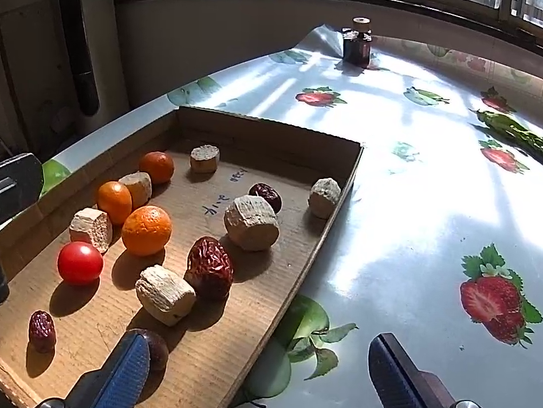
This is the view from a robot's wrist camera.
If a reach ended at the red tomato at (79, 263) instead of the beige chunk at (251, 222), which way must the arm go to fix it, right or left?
right
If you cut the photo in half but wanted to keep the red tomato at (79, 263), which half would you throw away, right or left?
right
